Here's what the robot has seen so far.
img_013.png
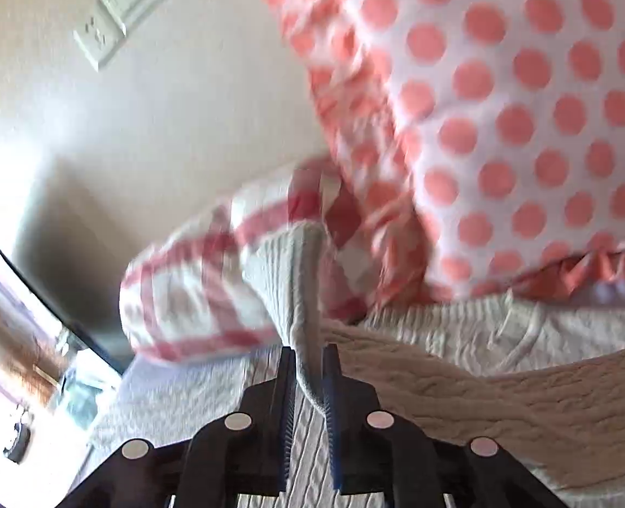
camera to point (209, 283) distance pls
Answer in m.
0.351m

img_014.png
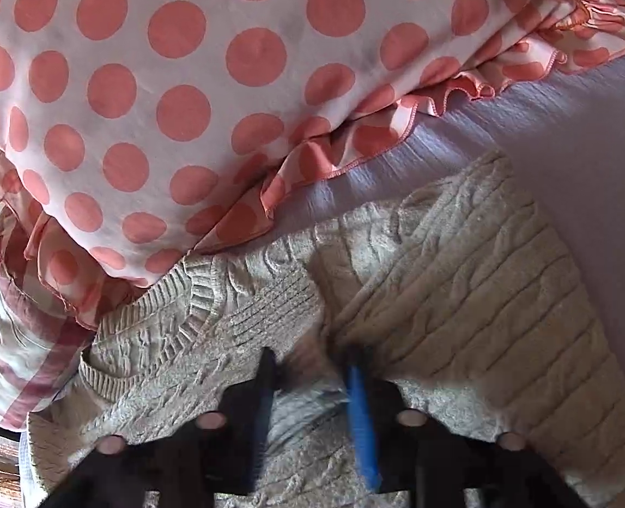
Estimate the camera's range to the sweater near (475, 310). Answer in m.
0.094m

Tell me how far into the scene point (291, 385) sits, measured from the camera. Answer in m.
0.123m

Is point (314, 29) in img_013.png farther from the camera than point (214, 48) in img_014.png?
yep

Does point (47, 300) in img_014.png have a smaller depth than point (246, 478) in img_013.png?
nope

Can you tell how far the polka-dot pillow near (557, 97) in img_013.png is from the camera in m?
0.156m

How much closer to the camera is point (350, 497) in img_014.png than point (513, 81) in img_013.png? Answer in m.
0.068m

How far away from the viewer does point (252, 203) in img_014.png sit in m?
0.202m

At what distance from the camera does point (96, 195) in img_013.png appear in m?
0.549m

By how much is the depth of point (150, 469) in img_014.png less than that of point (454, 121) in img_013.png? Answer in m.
0.140m

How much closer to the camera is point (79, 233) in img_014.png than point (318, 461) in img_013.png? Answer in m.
0.068m

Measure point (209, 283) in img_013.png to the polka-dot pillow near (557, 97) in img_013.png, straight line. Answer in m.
0.357m

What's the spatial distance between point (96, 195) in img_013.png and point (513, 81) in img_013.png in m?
0.666m

